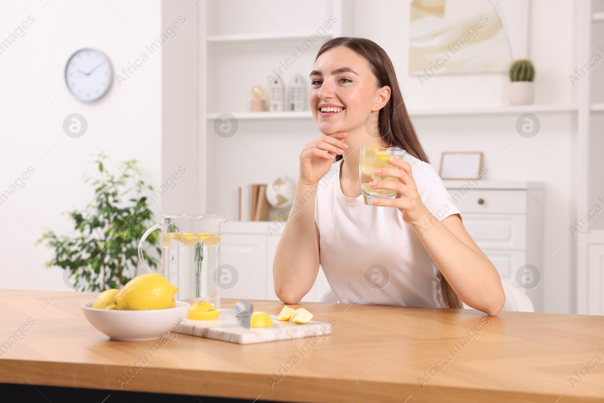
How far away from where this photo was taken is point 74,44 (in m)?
3.67

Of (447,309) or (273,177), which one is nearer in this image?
(447,309)

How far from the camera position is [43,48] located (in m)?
3.73

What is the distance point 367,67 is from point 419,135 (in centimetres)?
216

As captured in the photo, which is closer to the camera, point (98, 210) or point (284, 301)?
point (284, 301)

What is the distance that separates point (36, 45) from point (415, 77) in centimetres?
252

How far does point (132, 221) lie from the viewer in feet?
11.1

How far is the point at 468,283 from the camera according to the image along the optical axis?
4.25 feet

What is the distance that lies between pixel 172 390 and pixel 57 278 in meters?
3.29

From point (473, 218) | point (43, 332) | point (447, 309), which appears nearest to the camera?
point (43, 332)

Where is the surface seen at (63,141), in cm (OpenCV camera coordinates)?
(-155, -39, 370)

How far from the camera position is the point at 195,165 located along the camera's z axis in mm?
3943

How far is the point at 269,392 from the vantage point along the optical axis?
0.75 m

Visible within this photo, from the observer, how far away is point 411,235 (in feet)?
5.08

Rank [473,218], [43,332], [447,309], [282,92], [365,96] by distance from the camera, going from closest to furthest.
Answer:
[43,332] < [447,309] < [365,96] < [473,218] < [282,92]

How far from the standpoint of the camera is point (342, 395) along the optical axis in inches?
28.7

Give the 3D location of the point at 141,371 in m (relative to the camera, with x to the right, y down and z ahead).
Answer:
(-0.22, 0.24, 0.79)

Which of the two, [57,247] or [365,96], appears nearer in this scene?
[365,96]

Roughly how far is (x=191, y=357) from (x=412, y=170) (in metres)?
0.93

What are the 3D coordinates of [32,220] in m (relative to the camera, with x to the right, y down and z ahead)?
(-1.80, 0.12, 3.79)

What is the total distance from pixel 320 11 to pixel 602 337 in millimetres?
3340

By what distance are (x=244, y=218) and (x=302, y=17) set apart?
4.83 feet

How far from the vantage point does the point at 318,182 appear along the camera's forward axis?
5.91ft
